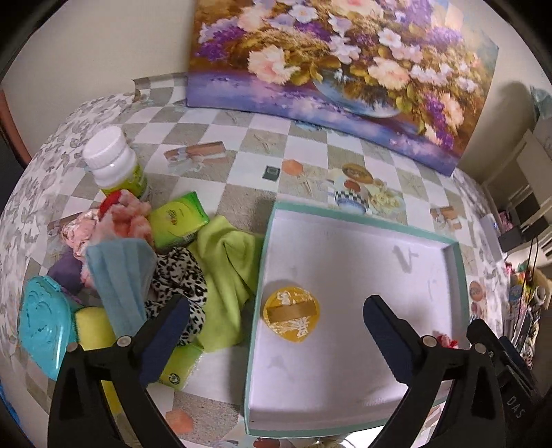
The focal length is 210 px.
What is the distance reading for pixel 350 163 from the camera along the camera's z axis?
0.31 metres

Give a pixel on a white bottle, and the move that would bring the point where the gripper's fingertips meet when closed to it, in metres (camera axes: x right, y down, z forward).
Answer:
[114,162], offset (-0.163, -0.111, 0.029)

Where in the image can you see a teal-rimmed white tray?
(362,213)

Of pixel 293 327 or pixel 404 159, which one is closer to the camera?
pixel 293 327

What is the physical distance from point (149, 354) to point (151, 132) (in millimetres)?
371

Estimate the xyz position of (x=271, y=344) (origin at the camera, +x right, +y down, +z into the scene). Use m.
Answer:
(-0.003, 0.103, 0.183)

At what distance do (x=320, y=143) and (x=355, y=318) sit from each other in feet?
0.88

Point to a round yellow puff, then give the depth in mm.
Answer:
(292, 315), 181 mm

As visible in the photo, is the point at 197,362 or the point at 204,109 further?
the point at 204,109

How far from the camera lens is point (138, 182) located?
20.6cm

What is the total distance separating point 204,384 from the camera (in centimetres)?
15.9

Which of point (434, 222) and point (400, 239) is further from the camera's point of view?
point (434, 222)

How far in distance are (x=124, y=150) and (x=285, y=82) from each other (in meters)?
0.28

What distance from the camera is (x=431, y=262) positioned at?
0.25 meters

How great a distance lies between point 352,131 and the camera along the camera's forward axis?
1.120 ft

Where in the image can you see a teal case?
(43,327)

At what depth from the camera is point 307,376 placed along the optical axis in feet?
0.57

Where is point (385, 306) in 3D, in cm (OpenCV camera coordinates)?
(5.5, 3.5, 9.0)

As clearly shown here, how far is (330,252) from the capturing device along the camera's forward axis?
0.23 meters

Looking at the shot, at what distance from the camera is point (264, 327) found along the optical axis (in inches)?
7.45

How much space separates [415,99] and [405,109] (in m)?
0.03
